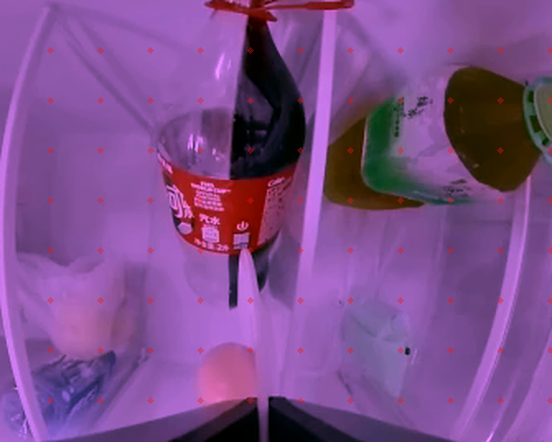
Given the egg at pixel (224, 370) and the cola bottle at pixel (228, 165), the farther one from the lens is the cola bottle.
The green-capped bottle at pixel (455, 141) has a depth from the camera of 0.136m.
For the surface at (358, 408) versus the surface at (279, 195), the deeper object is the surface at (358, 408).
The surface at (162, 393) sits 0.283m from the camera.
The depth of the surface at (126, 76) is 0.234m.
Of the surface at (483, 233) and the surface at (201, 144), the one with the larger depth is the surface at (483, 233).
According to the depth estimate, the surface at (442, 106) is 0.139m from the camera.
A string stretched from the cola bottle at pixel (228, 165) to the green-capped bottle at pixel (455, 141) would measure 0.138m.
